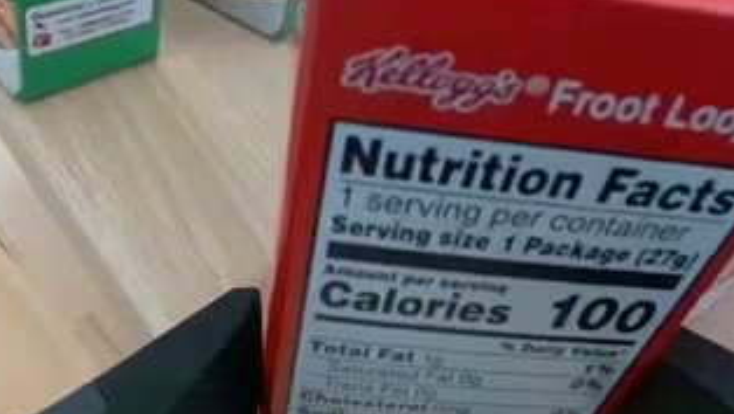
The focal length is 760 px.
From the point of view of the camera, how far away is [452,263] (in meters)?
0.07

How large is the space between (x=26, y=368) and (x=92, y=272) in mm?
155

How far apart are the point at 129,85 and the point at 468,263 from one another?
16.5cm

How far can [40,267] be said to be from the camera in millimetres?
339

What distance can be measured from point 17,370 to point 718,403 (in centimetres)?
29.3

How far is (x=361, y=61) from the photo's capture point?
55mm

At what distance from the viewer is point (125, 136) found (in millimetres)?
198

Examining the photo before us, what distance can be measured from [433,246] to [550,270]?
0.037 feet

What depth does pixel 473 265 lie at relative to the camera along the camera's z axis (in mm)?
70

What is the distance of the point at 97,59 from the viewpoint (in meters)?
0.20

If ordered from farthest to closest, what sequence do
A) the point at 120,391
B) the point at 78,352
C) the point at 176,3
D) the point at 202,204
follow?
the point at 78,352, the point at 176,3, the point at 202,204, the point at 120,391

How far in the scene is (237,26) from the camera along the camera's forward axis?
244 millimetres

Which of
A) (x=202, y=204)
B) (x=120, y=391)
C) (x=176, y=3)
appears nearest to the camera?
(x=120, y=391)

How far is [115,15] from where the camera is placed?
197mm

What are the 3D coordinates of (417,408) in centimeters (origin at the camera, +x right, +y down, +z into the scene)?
(0.6, 2.3, 8.7)

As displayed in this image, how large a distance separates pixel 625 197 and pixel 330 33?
29 mm

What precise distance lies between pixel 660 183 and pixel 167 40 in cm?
19.4

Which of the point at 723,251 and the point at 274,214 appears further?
the point at 274,214

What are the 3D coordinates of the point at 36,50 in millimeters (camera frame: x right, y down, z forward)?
(-82, -39, 186)

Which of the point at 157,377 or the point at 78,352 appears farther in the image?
the point at 78,352

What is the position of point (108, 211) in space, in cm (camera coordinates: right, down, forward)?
(-6.2, 0.1, 18.0)

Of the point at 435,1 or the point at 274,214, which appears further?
the point at 274,214

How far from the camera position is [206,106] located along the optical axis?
0.704ft
